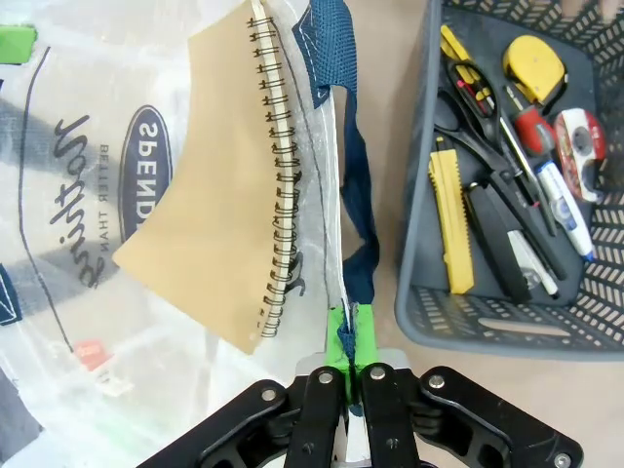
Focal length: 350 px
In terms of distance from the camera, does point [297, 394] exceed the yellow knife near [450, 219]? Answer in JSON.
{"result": false}
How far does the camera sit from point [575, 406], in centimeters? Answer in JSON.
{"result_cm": 35}
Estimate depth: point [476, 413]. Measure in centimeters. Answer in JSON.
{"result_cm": 8}
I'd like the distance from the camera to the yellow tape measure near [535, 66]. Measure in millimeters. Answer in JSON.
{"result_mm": 291}
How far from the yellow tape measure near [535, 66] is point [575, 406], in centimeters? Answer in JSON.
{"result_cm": 43}
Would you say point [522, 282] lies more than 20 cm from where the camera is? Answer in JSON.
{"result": true}
